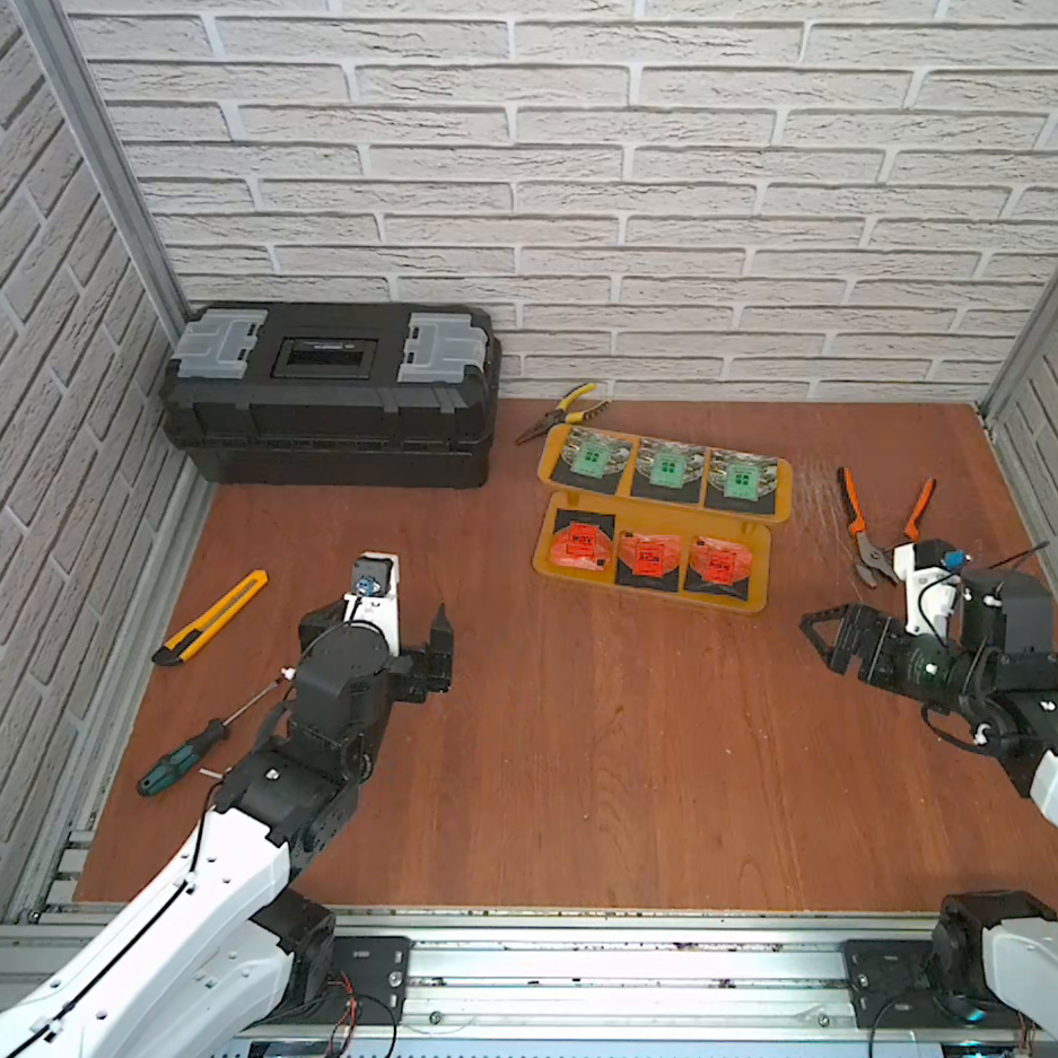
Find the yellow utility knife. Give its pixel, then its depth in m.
(233, 605), 0.997 m
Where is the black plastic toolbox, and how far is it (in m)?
(357, 394), 1.009 m
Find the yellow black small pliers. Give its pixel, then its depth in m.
(570, 409), 1.219 m
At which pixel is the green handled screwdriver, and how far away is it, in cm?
(189, 752), 86.9 cm
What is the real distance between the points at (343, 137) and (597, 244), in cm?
33.3
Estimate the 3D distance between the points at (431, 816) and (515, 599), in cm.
27.5
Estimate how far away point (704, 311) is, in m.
1.146
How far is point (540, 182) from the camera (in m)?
0.998
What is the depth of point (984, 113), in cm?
93.1
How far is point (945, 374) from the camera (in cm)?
122.9
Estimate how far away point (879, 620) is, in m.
0.737
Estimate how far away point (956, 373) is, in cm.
122.7
